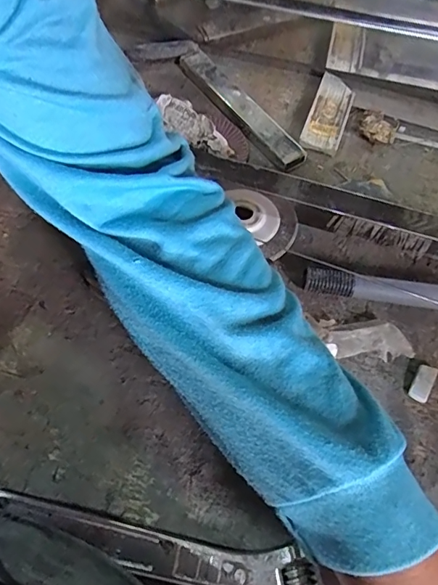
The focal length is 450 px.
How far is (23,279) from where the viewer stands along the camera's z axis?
0.34 metres

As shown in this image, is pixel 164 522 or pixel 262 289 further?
pixel 164 522

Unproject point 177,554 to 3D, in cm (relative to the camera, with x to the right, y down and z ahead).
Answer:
(-2.4, 14.8, 25.2)

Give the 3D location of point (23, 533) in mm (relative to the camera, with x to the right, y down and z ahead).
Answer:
(-90, 110, 204)

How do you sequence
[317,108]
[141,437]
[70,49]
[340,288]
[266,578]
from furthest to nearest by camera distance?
[317,108] > [340,288] > [141,437] > [266,578] > [70,49]

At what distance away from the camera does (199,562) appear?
0.25m

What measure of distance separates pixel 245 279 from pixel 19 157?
0.14 meters

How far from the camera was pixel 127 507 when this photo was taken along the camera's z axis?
27.0 centimetres

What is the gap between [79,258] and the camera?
1.146 ft

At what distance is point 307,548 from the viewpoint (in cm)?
20.9

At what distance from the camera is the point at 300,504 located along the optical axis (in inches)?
7.78

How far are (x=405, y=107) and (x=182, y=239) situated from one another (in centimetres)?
32.5

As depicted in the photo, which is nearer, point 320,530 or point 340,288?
point 320,530

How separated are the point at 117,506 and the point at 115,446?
0.04 m

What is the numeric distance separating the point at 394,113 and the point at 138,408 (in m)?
0.36

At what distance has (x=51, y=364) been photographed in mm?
310

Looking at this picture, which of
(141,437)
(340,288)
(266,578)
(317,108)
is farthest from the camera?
(317,108)

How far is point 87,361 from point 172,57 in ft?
1.05

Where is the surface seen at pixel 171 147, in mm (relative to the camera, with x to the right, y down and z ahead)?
(-28, -85, 260)

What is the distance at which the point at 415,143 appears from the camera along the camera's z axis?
0.42 m

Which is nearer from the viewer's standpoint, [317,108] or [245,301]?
[245,301]

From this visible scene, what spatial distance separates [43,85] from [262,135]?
0.23 metres

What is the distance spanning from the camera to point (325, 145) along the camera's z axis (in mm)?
405
